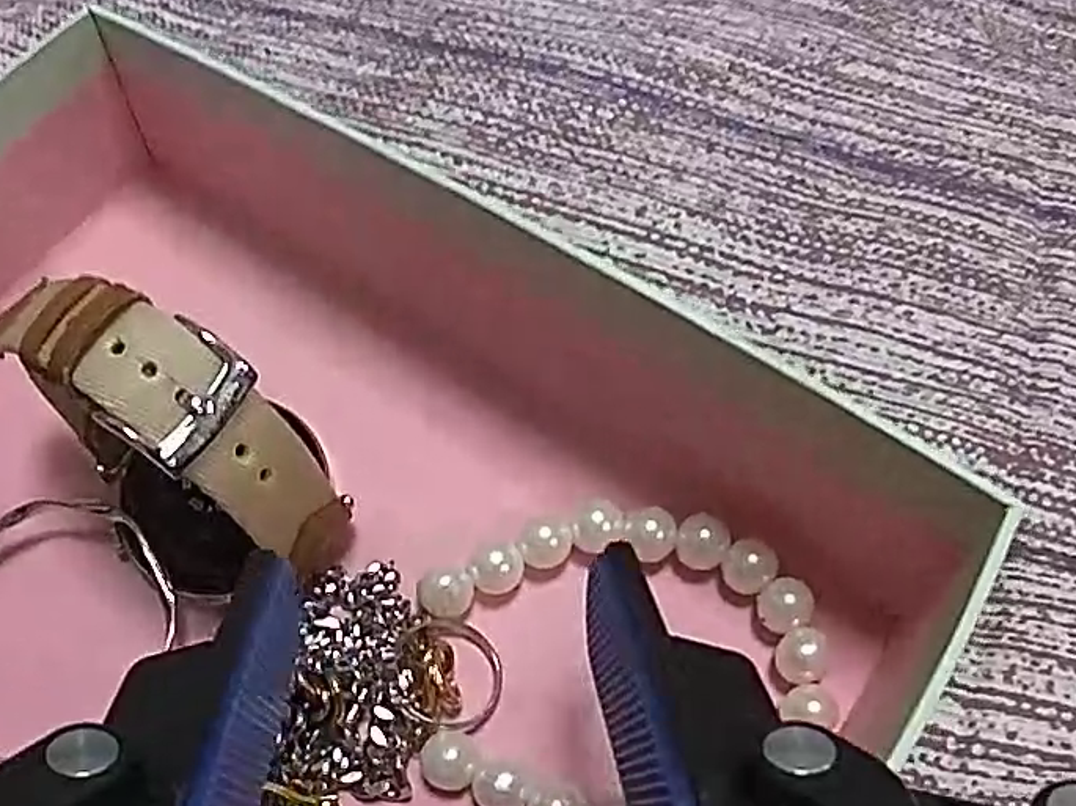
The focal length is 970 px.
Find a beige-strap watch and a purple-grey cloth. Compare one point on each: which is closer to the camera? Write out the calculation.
Beige-strap watch: at (139, 379), depth ≈ 12.6 cm
Purple-grey cloth: at (924, 68), depth ≈ 21.9 cm
Depths: 12.6 < 21.9
Closer to the camera: beige-strap watch
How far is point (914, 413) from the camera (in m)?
0.169
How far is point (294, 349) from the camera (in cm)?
19.1
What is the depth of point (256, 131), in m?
0.176
